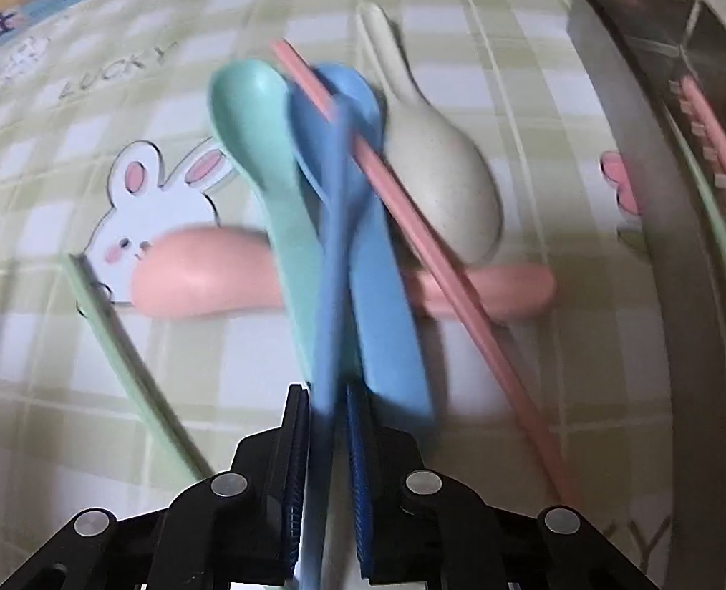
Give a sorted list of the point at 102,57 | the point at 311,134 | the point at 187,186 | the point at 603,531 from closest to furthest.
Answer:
the point at 603,531
the point at 311,134
the point at 187,186
the point at 102,57

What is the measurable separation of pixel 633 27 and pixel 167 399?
293 mm

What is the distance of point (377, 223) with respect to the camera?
0.132m

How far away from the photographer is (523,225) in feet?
0.488

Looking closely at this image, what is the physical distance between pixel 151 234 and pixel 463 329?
125mm

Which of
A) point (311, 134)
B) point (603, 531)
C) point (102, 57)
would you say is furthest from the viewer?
point (102, 57)

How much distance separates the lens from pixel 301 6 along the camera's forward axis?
8.94 inches

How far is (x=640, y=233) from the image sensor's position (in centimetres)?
14.3

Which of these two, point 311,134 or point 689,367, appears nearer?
point 689,367

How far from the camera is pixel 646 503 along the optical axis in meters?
0.106

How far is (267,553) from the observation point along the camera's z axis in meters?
0.061

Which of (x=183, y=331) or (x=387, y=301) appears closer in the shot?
(x=387, y=301)

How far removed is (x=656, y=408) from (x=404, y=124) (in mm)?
132

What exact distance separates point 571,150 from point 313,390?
0.138 m

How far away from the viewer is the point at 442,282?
4.99 inches

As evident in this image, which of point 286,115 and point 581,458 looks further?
point 286,115

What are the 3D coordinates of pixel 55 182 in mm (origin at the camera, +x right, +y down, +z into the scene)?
(-163, -61, 190)

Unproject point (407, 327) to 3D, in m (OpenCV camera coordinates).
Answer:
(0.012, 0.009, 0.120)

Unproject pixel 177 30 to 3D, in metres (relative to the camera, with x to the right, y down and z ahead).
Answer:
(-0.119, -0.176, 0.237)

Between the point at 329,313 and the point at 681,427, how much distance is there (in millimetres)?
116

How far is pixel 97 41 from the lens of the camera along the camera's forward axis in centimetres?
25.6

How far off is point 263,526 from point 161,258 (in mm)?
106

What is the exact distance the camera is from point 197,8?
0.248 metres
